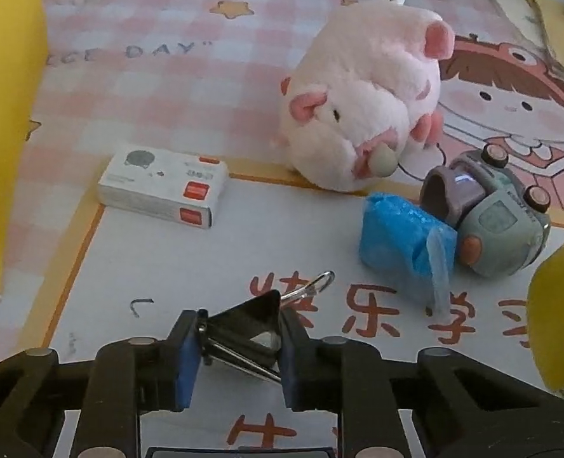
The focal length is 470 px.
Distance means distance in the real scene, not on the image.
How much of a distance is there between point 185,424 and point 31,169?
0.504 ft

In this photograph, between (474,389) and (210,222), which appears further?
(210,222)

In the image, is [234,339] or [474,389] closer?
[474,389]

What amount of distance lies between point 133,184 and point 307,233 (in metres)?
0.081

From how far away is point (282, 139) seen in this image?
0.218 m

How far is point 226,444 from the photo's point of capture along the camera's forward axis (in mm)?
153

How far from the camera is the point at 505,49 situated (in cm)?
36.8

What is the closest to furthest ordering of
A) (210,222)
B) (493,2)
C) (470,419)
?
(470,419)
(210,222)
(493,2)

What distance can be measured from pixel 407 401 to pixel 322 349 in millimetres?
23

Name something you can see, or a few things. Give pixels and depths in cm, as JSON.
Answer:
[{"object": "blue packet", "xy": [406, 245], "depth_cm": 18.2}, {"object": "black binder clip", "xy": [247, 333], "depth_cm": 13.5}, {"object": "pink plush pig", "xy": [361, 124], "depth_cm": 19.8}, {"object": "grey toy car", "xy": [488, 213], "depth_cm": 18.9}, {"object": "small white box", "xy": [164, 191], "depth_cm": 20.3}]

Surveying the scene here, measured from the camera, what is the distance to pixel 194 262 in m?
0.199

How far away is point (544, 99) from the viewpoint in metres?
0.324

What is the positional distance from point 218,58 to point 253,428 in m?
0.236

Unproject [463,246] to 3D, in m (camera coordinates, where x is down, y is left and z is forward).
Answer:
(0.008, -0.078, 0.194)

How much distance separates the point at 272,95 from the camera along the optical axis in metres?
0.279

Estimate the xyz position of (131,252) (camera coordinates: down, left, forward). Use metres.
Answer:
(0.010, 0.065, 0.198)

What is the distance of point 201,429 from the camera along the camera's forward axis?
0.509 ft

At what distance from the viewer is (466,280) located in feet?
0.683
